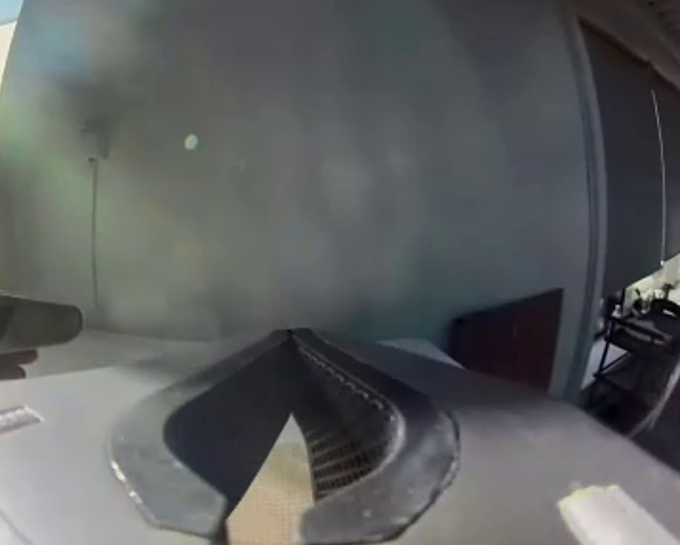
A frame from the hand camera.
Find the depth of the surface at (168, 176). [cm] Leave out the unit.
62.5
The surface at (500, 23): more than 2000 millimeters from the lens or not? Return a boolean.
false
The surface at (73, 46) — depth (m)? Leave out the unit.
0.435
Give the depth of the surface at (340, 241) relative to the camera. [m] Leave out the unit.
0.788
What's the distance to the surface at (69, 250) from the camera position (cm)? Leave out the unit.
59.1
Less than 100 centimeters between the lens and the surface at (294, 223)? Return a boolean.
true
